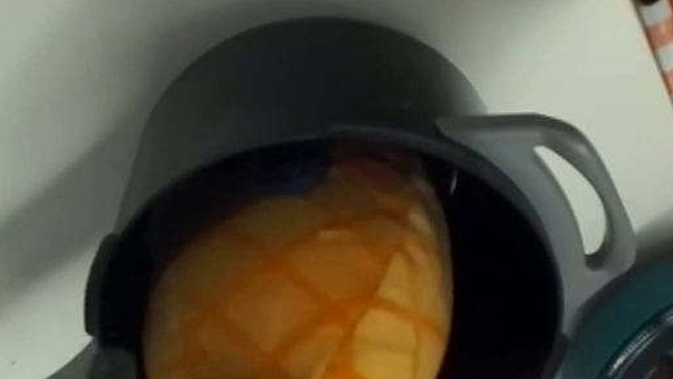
In this image, the depth of the pineapple at pixel column 297, row 310 is roughly 22.1 cm.
The z-distance from the camera to the pot at pixel column 306, row 84 is 22.6 cm.
The direct distance between the pineapple at pixel column 297, row 310 and the pot at pixel column 306, row 84 works out to 5.3 cm.
Along the camera's viewing axis, the surface at column 371, row 163 is 24.9 cm out.
In the real scene, the surface at column 385, row 362 and the surface at column 281, row 267 are separated by 3.3 cm, point to point.
In camera coordinates, the surface at column 301, row 125 has a depth of 20.6 cm.
Going straight from the surface at column 301, row 125 to the surface at column 398, row 258 covers 4.5 cm.
